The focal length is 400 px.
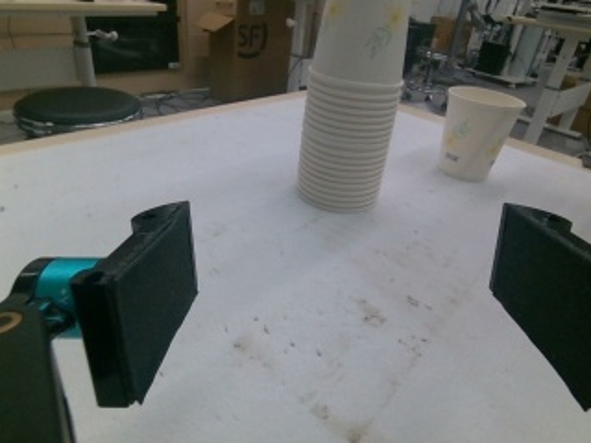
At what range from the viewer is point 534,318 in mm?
88

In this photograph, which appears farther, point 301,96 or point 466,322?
point 301,96

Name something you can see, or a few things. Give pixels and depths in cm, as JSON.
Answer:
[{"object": "single cup", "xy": [479, 131], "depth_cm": 37.6}]

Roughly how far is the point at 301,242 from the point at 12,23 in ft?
6.77

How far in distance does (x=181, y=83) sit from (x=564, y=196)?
107.20 inches

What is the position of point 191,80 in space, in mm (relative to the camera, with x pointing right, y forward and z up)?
(-717, 2783, 974)

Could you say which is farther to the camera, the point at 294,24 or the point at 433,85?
the point at 433,85

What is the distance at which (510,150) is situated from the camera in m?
0.51

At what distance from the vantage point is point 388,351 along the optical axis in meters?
0.21

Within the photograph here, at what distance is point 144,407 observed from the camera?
169 millimetres

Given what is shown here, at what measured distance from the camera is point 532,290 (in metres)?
0.09

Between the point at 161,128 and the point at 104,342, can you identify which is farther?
the point at 161,128

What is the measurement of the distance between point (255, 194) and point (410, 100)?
3.07 metres

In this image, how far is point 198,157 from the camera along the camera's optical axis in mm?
388

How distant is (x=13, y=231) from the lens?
262 millimetres

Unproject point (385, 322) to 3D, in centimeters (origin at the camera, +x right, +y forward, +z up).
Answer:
(5.1, 22.5, -5.7)

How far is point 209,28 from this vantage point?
2.38 metres

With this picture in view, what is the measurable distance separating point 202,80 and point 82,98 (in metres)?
1.82
